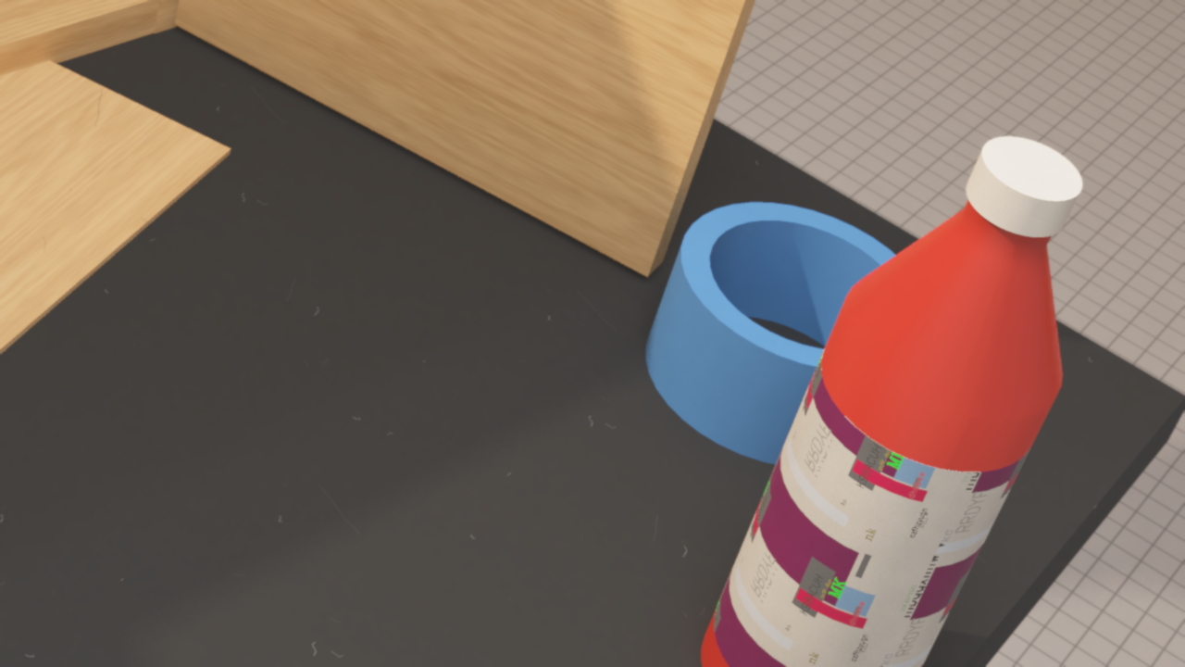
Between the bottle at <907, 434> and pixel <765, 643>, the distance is 4.0 inches.
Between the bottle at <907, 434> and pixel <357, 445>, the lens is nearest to the bottle at <907, 434>.
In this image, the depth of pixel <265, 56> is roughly 40.1 inches.
